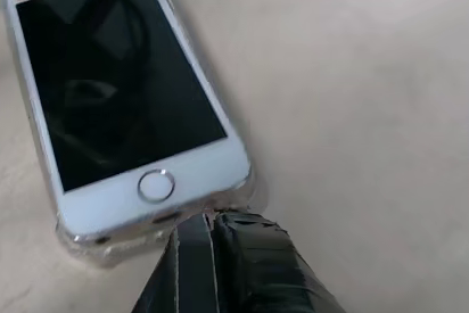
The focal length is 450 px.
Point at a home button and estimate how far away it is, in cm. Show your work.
Location: (157, 182)
Opposite edges: (143, 198), (168, 173)
Apparent size = sqrt((168 - 143)^2 + (198 - 173)^2) = 35 px
Physical size: about 1.0 cm
Depth = focal length * physical size / apparent size = 450 * 1.0 / 35 = 12.9 cm
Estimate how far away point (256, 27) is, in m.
0.17
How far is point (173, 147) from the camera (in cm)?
13.2
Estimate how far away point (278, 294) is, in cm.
6.4
